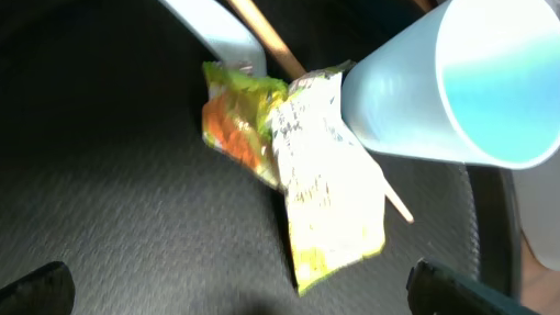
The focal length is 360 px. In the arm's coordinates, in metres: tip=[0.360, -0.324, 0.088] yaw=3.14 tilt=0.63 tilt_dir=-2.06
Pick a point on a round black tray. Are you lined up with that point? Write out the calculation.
Round black tray: at (55, 167)
Going straight down, the gripper lands at: (182, 235)
Offset right in the picture: about -0.059 m
Offset up in the picture: about 0.032 m
Picture right, in the arm's axes = (cos(yaw), sin(yaw)) = (cos(3.14), sin(3.14)) = (-1.000, 0.002)
Picture up, in the arm's axes = (-sin(yaw), cos(yaw)) = (-0.002, -1.000)
Move = offset right * picture right + offset up * picture up = -0.059 * (-1.000, 0.002) + 0.032 * (-0.002, -1.000) = (0.059, -0.032) m
Goal = tip + move = (0.360, -0.324) + (0.059, -0.032) = (0.419, -0.356) m
Length of the move = sqrt(0.059^2 + (-0.032)^2) = 0.067 m
Lined up (within 0.02 m)? 0.067 >= 0.02, so no
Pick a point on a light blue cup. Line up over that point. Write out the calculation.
Light blue cup: at (460, 93)
Going straight down, the gripper lands at: (182, 235)
Offset right in the picture: about 0.142 m
Offset up in the picture: about 0.075 m
Picture right, in the arm's axes = (cos(yaw), sin(yaw)) = (cos(3.14), sin(3.14)) = (-1.000, 0.002)
Picture up, in the arm's axes = (-sin(yaw), cos(yaw)) = (-0.002, -1.000)
Move = offset right * picture right + offset up * picture up = 0.142 * (-1.000, 0.002) + 0.075 * (-0.002, -1.000) = (-0.142, -0.075) m
Goal = tip + move = (0.360, -0.324) + (-0.142, -0.075) = (0.218, -0.399) m
Length of the move = sqrt((-0.142)^2 + (-0.075)^2) = 0.161 m
Lined up to begin with (within 0.02 m)? 0.161 >= 0.02, so no
